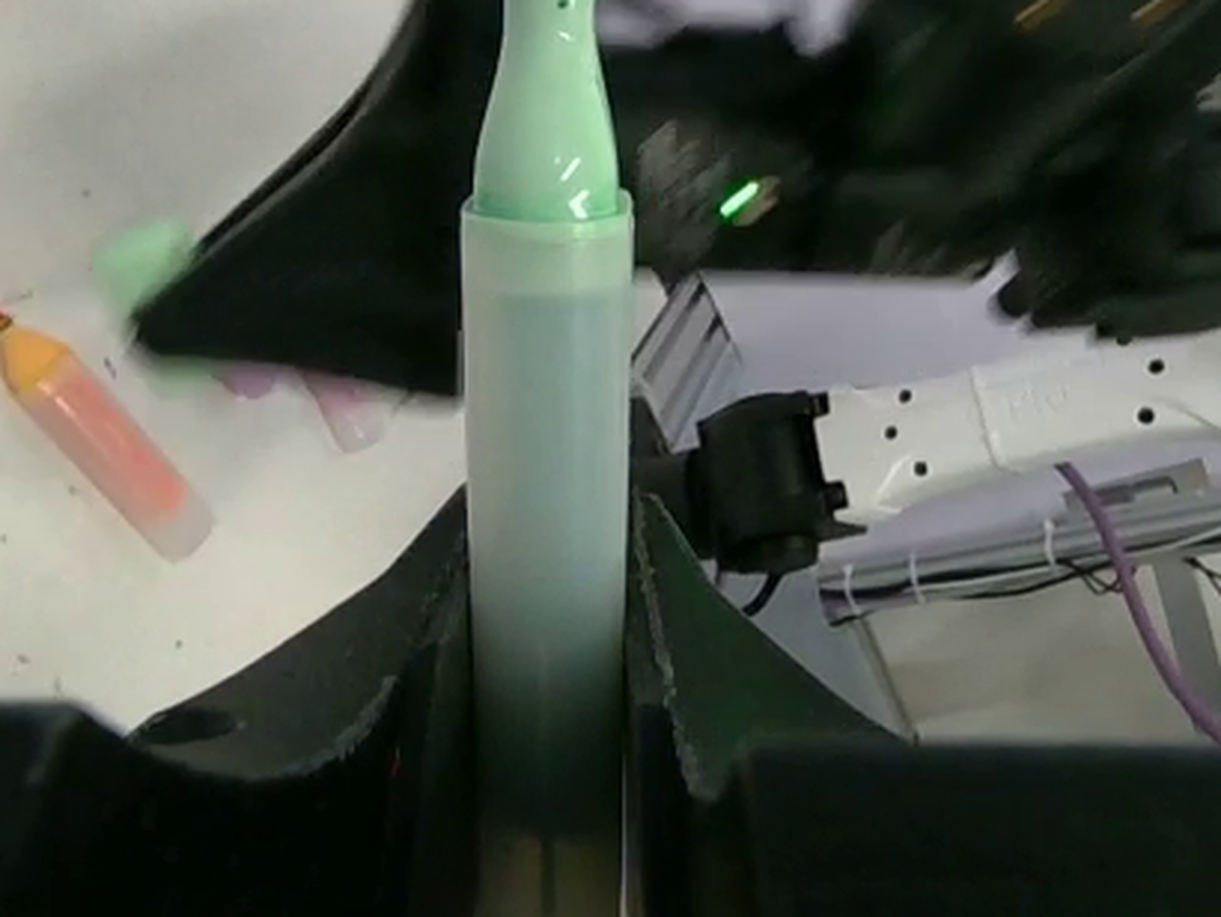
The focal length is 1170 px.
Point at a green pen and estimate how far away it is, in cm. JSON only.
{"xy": [546, 233], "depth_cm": 9.3}
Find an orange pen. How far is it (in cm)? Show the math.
Location: (75, 412)
Opposite edges: (63, 453), (117, 402)
Apparent span = √((117 - 63)² + (453 - 402)²) = 74 px
Physical span ≈ 2.3 cm
Depth = focal length × physical span / apparent span = 1170 × 2.3 / 74 = 36.4 cm
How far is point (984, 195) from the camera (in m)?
0.265
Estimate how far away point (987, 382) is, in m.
0.541
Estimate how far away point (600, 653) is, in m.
0.105
